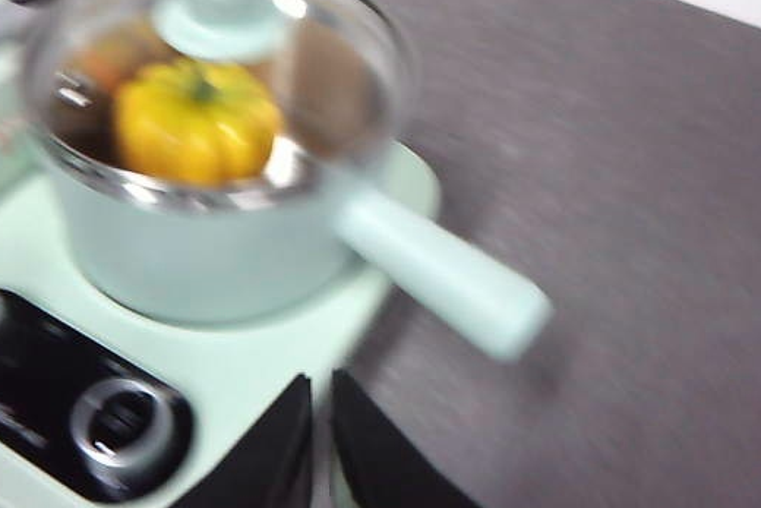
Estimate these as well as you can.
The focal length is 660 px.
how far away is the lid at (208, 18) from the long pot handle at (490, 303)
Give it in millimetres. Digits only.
145
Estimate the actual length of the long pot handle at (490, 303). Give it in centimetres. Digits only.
8.3
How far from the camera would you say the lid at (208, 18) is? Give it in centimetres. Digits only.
24.1
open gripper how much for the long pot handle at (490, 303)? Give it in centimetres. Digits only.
2.8
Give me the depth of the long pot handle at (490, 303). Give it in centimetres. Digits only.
23.4
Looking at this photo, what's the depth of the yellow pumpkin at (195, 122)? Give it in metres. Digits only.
0.300
